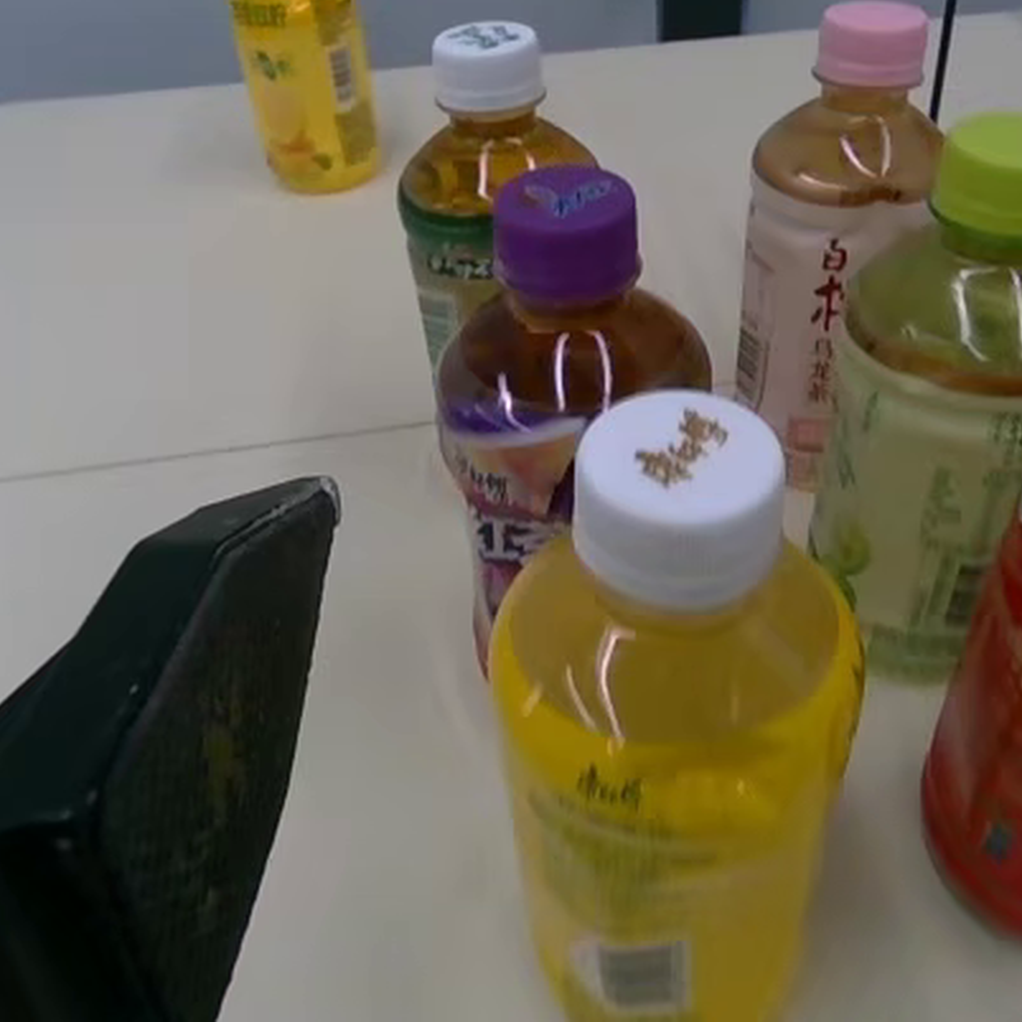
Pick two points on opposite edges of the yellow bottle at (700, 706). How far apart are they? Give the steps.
True size ~ 6.0 cm
Opposite edges: (497, 706), (860, 706)
Size in pixels = 860 - 497 = 363 px
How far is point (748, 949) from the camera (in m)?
0.181
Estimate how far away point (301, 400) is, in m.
0.399
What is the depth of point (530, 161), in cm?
28.3
